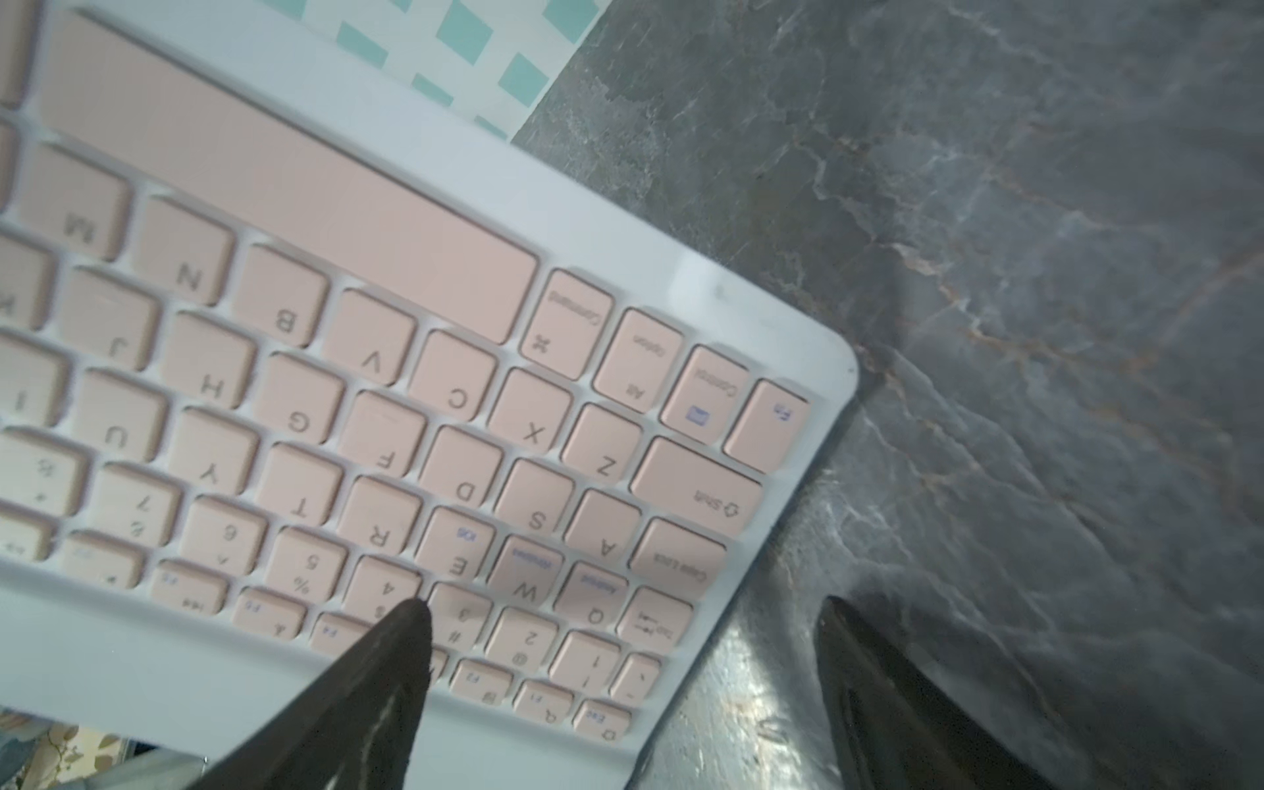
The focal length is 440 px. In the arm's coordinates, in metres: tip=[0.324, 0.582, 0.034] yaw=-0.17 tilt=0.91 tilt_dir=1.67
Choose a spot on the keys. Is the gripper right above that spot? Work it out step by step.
Keys: pixel (302, 393)
Where the gripper would land: (644, 629)
Offset right in the picture ~ -0.057 m
Offset up in the picture ~ 0.044 m
Picture right, in the arm's axes = (cos(yaw), sin(yaw)) = (cos(-0.17), sin(-0.17)) = (0.986, -0.169)
Picture up, in the arm's axes = (-sin(yaw), cos(yaw)) = (0.169, 0.986)
Move = offset right * picture right + offset up * picture up = -0.057 * (0.986, -0.169) + 0.044 * (0.169, 0.986) = (-0.049, 0.053) m
Target = tip + move = (0.324, 0.582) + (-0.049, 0.053) = (0.275, 0.635) m
Distance to move = sqrt((-0.049)**2 + 0.053**2) = 0.072 m
Lined up (within 0.02 m)? 0.072 >= 0.02, so no
